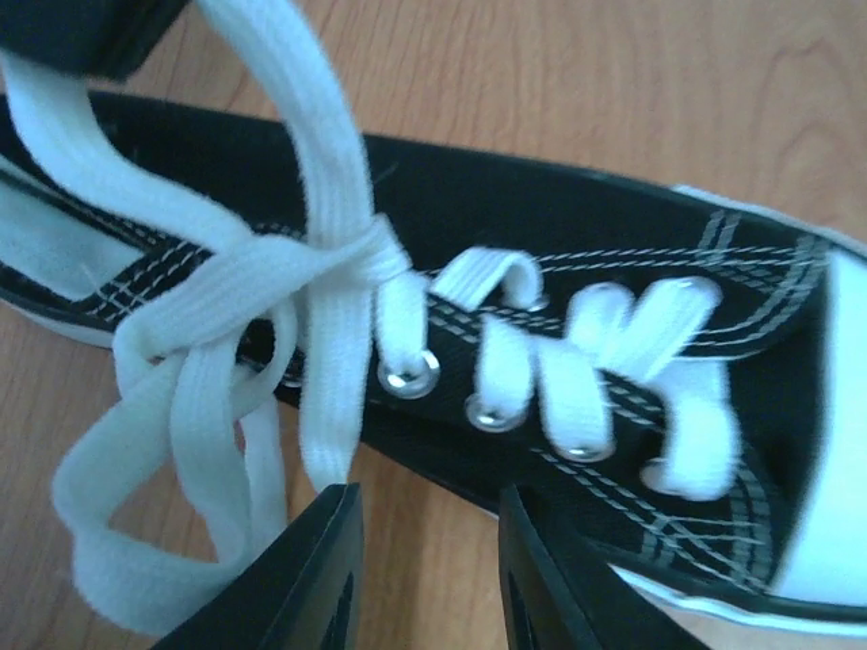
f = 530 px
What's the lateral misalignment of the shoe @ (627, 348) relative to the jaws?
Right by 34mm.
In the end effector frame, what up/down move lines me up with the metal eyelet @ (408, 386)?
Up by 25mm.
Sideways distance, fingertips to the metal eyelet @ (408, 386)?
Left by 4mm.
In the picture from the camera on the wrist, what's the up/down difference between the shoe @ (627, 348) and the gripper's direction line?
Up by 29mm.
